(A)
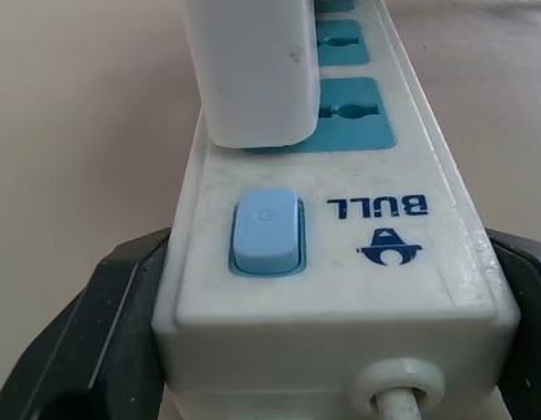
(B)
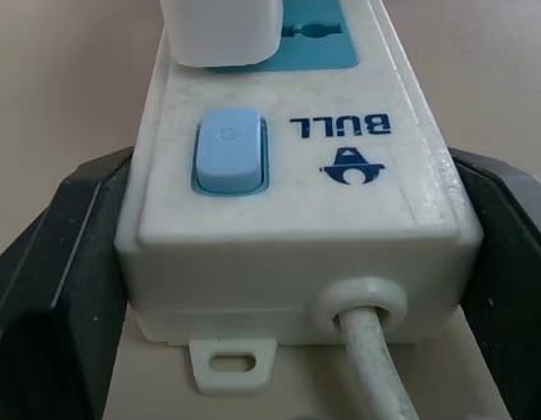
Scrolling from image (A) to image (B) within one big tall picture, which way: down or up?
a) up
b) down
b
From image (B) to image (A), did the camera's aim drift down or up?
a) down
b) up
b
